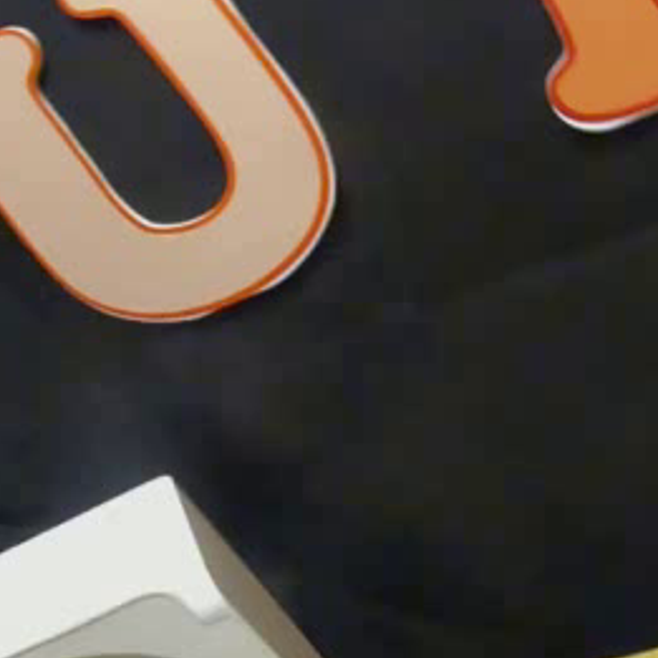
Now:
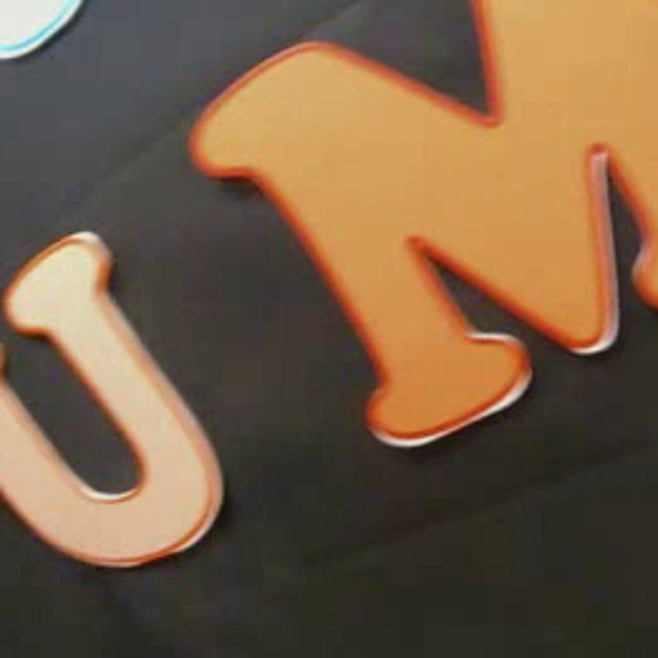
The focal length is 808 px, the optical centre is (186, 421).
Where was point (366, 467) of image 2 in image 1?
[528, 165]
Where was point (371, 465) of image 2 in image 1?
[536, 161]
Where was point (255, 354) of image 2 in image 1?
[395, 33]
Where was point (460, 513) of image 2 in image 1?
[640, 232]
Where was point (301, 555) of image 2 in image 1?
[434, 293]
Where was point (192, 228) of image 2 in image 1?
out of view
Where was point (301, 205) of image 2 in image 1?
out of view
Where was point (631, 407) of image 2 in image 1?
out of view
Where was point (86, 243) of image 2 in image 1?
out of view
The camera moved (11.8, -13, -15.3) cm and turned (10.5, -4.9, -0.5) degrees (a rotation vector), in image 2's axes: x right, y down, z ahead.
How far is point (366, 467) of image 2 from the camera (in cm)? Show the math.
Same point in image 1: (528, 165)
Lens distortion: too large to triangulate
Estimated depth: about 61.2 cm
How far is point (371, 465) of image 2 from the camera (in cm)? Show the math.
Same point in image 1: (536, 161)
Lens distortion: too large to triangulate
Estimated depth: about 60.9 cm
